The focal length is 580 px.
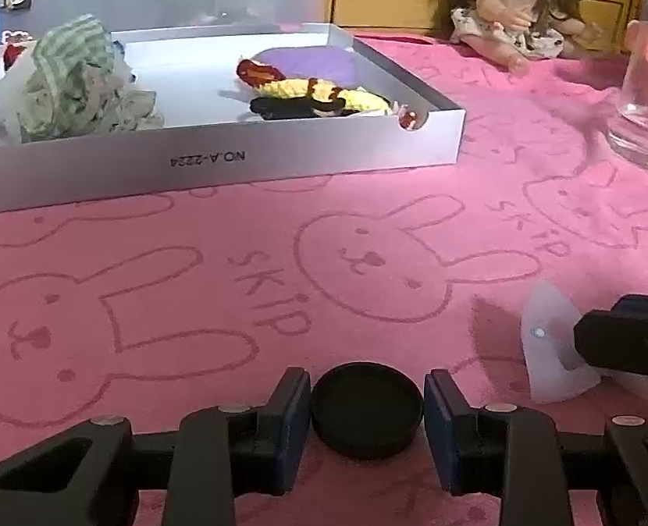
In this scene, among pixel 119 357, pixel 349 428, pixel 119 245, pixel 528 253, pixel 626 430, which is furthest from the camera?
pixel 528 253

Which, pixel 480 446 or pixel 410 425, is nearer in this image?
pixel 480 446

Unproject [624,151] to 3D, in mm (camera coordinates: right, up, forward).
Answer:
(220, 82, 383)

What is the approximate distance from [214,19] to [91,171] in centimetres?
31.9

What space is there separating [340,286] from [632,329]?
11.6 cm

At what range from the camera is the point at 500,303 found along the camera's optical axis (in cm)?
23.3

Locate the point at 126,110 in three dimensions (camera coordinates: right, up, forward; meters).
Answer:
(-0.097, 0.073, 0.265)

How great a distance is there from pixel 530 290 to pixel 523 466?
0.17 meters

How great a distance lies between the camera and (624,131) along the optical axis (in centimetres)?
38.8

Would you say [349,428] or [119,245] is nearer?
[349,428]

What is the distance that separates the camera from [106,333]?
0.20 meters

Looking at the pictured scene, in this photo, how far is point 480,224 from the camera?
0.28 metres

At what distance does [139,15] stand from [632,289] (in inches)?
18.26

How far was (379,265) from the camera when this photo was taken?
0.813ft

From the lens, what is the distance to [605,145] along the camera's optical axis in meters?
0.39

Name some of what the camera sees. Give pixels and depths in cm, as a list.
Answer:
- open white box [186, 165]: 27.6 cm
- small cap [368, 410]: 17.4 cm
- pink rabbit-print cloth [62, 250]: 23.5 cm

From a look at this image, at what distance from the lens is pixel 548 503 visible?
6.8cm

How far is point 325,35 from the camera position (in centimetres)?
49.0
